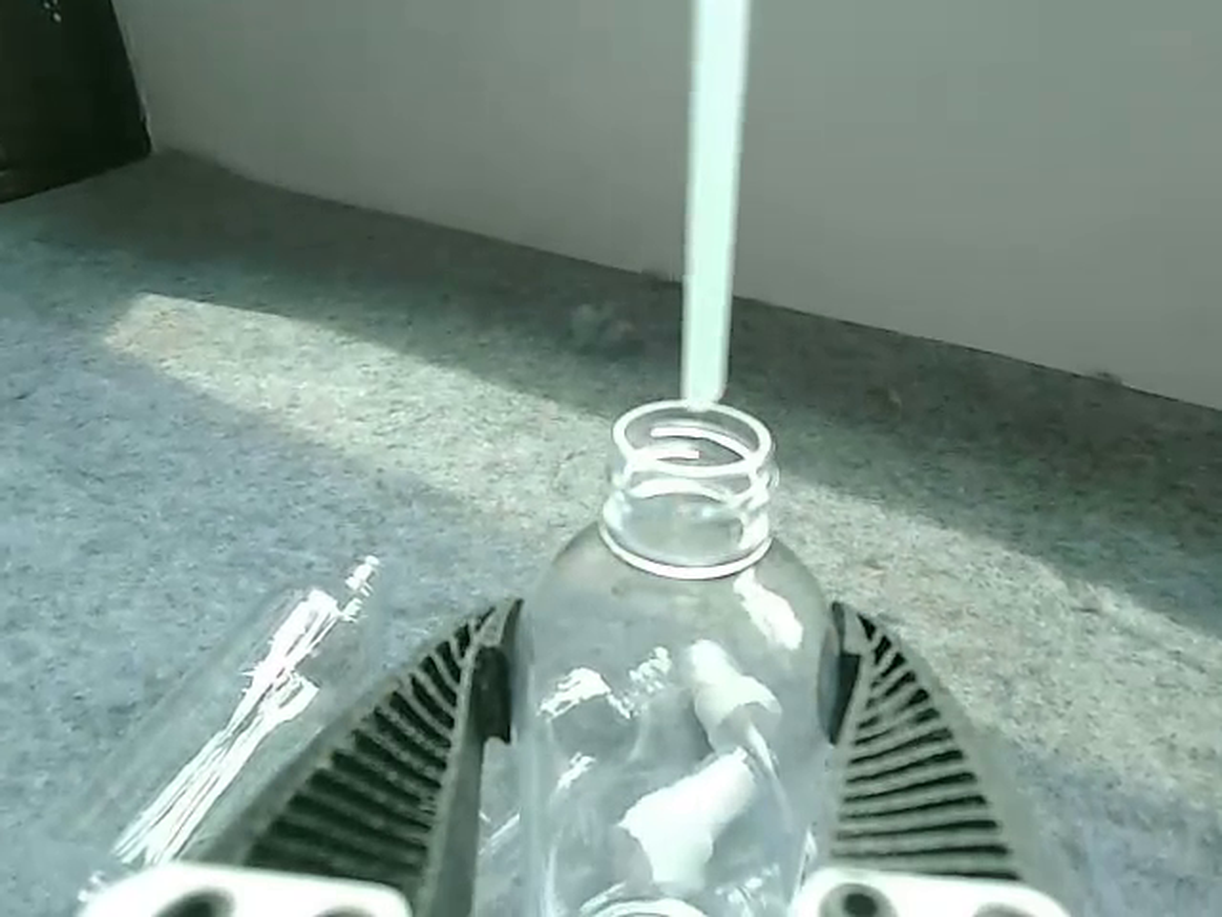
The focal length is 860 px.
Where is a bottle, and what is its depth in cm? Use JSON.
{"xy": [676, 635], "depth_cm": 10.9}
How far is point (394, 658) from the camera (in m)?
0.274
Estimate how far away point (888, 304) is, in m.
0.463
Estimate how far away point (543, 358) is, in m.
0.438
